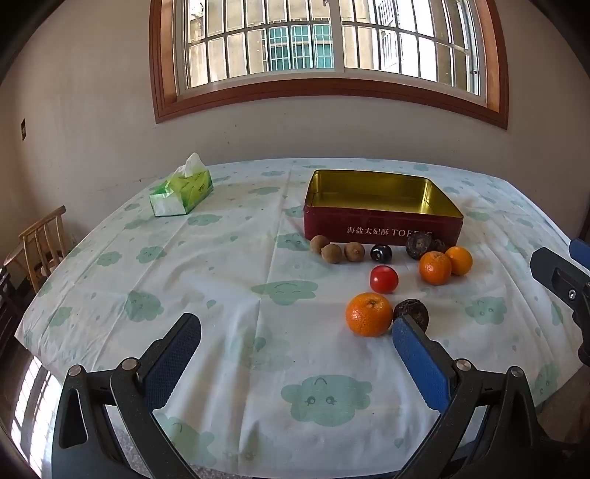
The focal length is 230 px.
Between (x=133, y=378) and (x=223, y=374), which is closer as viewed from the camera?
(x=133, y=378)

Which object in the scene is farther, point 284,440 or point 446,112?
point 446,112

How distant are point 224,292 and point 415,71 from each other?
1.181m

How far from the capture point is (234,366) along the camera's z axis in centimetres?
17.0

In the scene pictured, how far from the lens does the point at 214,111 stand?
721 millimetres

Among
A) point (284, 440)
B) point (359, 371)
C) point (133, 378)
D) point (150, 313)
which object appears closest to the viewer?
point (133, 378)

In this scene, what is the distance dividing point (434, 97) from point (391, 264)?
788mm

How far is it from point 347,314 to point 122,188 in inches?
50.94

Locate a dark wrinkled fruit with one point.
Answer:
(412, 313)

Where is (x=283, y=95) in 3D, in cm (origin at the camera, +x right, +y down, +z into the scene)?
(-5.0, -55.0, 67.4)

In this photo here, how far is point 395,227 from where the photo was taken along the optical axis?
0.284m

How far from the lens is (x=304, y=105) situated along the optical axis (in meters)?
0.695

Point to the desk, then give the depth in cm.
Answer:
(221, 332), 20.0 cm

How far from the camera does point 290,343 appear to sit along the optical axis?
0.621 feet

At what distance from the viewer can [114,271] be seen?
0.280 meters

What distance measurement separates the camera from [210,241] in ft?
1.088

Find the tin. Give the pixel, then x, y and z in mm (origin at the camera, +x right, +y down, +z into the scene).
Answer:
[384, 221], at (115, -37, 282)

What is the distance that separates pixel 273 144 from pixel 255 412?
2.742 ft

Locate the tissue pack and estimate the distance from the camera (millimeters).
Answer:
(183, 192), 405 millimeters

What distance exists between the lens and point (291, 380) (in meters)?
0.160

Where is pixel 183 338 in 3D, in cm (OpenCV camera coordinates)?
(-5.2, 4.1, 8.9)
